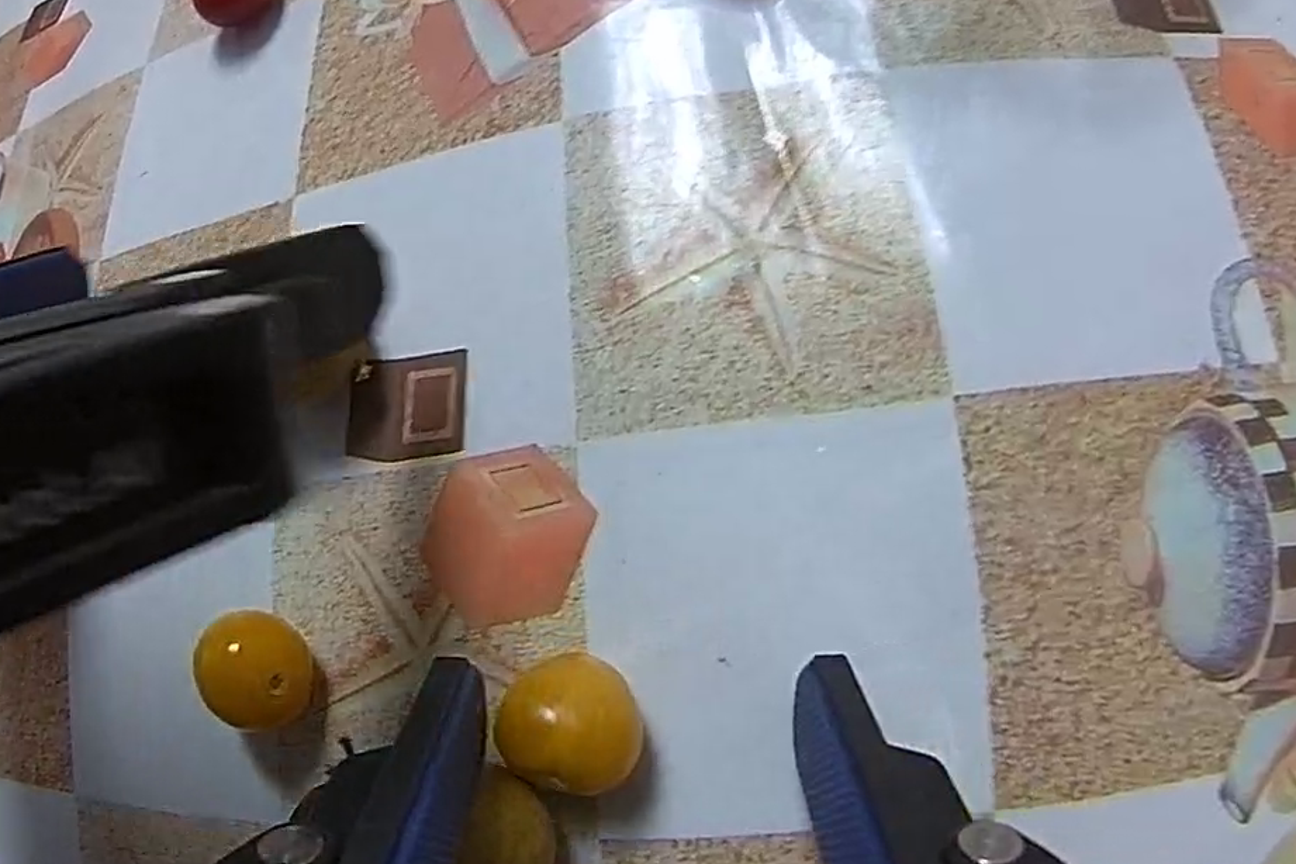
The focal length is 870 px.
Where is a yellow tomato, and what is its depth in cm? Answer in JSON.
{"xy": [567, 725], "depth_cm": 11.7}
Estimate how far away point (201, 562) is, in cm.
16.1
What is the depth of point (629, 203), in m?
0.153
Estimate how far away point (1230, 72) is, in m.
0.131
